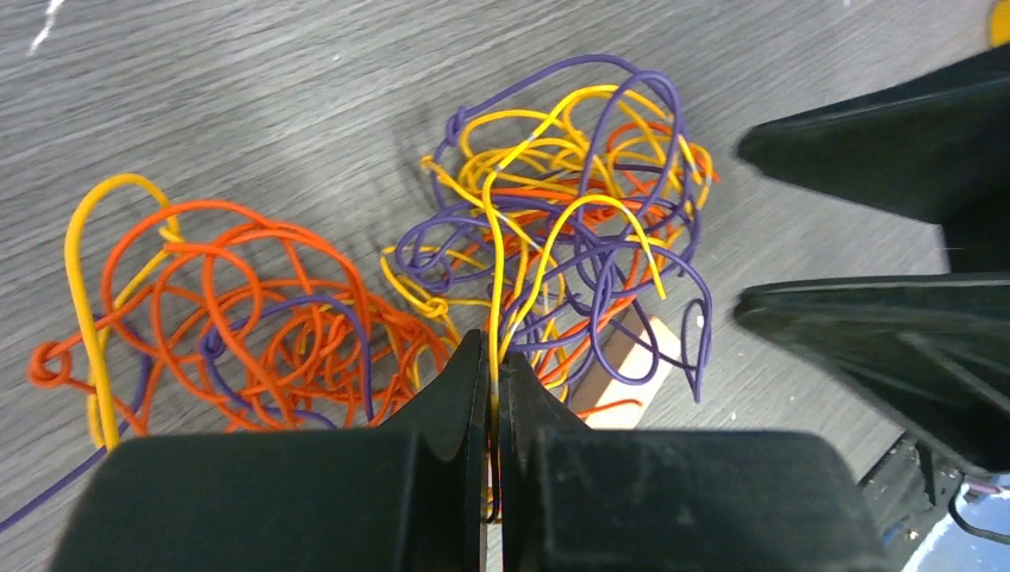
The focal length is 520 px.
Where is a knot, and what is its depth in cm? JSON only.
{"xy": [457, 119], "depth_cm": 15.8}
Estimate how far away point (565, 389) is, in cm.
19.9
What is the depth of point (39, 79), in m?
0.116
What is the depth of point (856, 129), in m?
0.148
